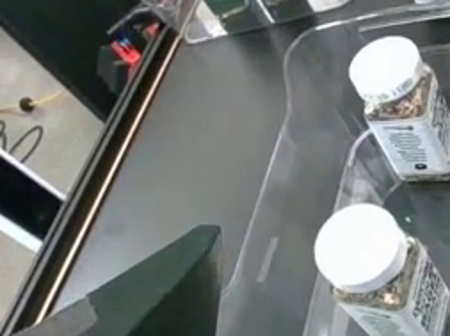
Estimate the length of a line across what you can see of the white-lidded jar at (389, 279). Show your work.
Actual size ≈ 5.5 cm
Edge pixels: (352, 318), (423, 246)
Size in the image = √((423 - 352)² + (318 - 246)²) = 101 px
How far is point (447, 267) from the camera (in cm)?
37.8
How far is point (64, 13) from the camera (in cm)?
176.3
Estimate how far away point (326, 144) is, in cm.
44.5
